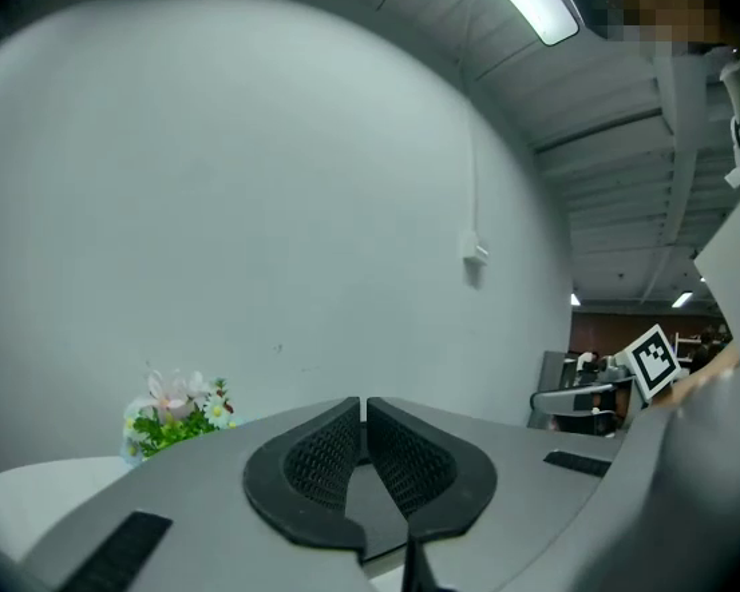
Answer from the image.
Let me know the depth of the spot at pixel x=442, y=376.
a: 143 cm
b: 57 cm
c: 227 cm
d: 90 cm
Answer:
b: 57 cm
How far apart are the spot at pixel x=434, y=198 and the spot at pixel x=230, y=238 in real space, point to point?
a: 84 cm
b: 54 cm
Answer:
b: 54 cm
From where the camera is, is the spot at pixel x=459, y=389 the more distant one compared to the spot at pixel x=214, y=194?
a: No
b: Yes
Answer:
b: Yes
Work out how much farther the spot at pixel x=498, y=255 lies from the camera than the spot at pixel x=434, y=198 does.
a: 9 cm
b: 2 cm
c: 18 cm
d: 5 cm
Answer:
c: 18 cm
